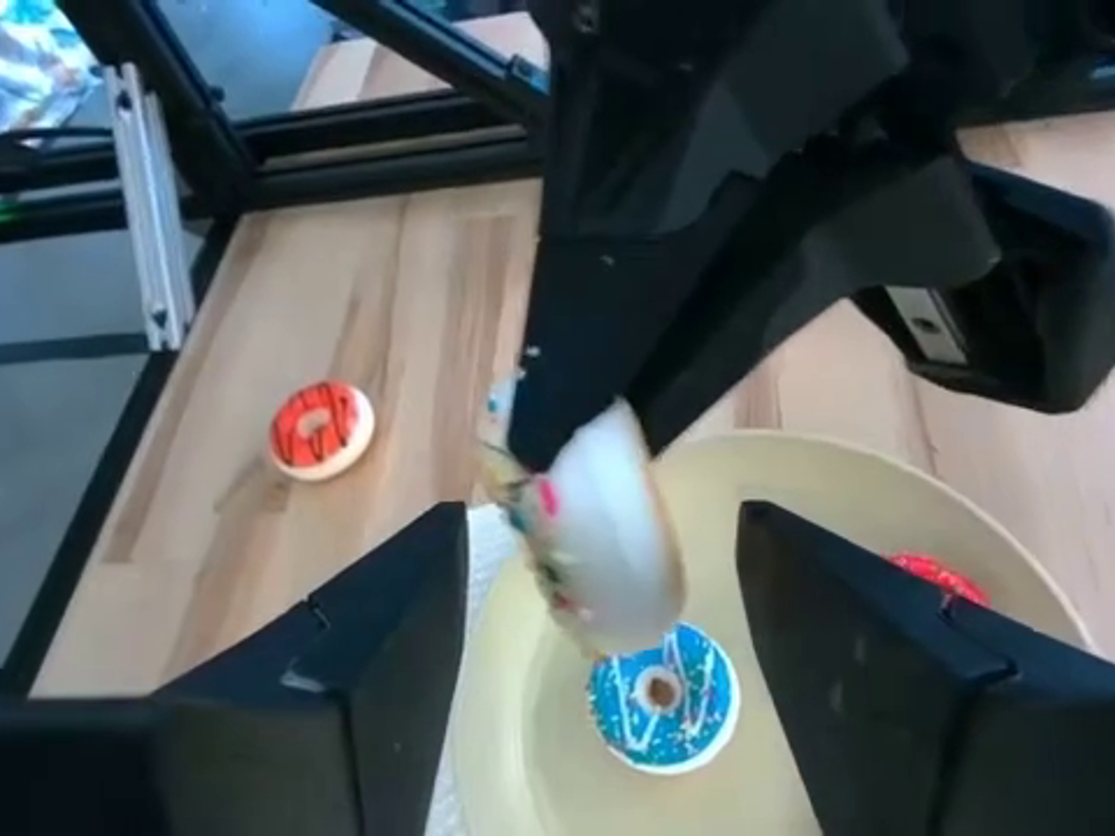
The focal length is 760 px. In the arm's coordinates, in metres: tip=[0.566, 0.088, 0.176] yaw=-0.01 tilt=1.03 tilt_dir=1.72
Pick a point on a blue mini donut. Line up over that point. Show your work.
Blue mini donut: at (667, 739)
Spot straight below the gripper: (621, 548)
Error right in the image ~ -0.013 m, ignoring height (the point only appears right of the landing spot because of the viewpoint)
Error up in the image ~ 0.013 m, ignoring height (the point only appears below the landing spot because of the viewpoint)
Image right, in the arm's axes = (cos(yaw), sin(yaw)) = (cos(-0.01), sin(-0.01)) = (1.000, -0.010)
Image up, in the arm's axes = (-sin(yaw), cos(yaw)) = (0.010, 1.000)
Move = error right * image right + error up * image up = -0.013 * (1.000, -0.010) + 0.013 * (0.010, 1.000) = (-0.013, 0.013) m
Goal = tip + move = (0.566, 0.088) + (-0.013, 0.013) = (0.553, 0.101) m
Distance to move = sqrt((-0.013)**2 + 0.013**2) = 0.018 m
Lined up before the move (within 0.02 m)? 0.018 < 0.02, so yes
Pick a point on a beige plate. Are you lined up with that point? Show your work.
Beige plate: at (542, 781)
Spot straight below the gripper: (621, 548)
Error right in the image ~ -0.058 m
Error up in the image ~ 0.005 m, ignoring height (the point only appears below the landing spot because of the viewpoint)
Image right, in the arm's axes = (cos(yaw), sin(yaw)) = (cos(-0.01), sin(-0.01)) = (1.000, -0.010)
Image up, in the arm's axes = (-sin(yaw), cos(yaw)) = (0.010, 1.000)
Move = error right * image right + error up * image up = -0.058 * (1.000, -0.010) + 0.005 * (0.010, 1.000) = (-0.058, 0.006) m
Goal = tip + move = (0.566, 0.088) + (-0.058, 0.006) = (0.508, 0.094) m
Distance to move = sqrt((-0.058)**2 + 0.006**2) = 0.058 m
Lined up (within 0.02 m)? 0.058 >= 0.02, so no
